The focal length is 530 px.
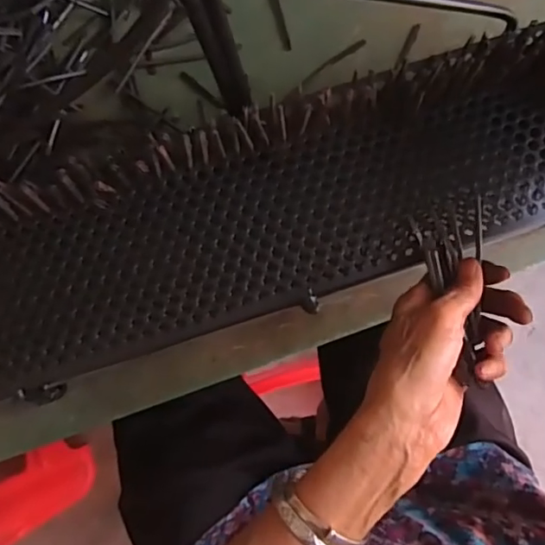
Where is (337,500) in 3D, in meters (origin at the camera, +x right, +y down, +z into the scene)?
(0.037, 0.125, 0.294)

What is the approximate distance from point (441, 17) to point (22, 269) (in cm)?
40.6

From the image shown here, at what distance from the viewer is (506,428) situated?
0.492m

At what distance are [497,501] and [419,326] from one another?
0.731 feet

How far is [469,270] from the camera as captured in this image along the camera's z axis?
0.339 m

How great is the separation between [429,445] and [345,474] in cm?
5.0

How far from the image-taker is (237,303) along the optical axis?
1.210ft

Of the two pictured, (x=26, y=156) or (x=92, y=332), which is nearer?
(x=92, y=332)

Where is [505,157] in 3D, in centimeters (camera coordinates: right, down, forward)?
(17.0, -8.4, 36.5)

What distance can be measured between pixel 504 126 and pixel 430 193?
77 mm

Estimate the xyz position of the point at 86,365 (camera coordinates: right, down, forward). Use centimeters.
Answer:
(-12.7, 6.4, 38.3)

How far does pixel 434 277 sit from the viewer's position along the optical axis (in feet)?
1.123

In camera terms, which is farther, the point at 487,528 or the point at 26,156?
the point at 26,156

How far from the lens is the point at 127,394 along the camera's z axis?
1.481ft

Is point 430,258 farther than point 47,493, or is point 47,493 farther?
point 47,493

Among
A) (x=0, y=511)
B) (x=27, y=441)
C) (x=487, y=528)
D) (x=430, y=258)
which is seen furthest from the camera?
(x=0, y=511)

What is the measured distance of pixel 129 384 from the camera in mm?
449

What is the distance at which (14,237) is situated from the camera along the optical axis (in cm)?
38.6

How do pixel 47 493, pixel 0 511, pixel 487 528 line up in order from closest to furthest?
pixel 487 528 < pixel 0 511 < pixel 47 493

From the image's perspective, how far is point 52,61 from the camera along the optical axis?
46.7cm

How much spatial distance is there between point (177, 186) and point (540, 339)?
2.907 ft

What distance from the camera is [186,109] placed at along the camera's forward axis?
1.552 feet

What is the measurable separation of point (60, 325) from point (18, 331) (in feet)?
0.088
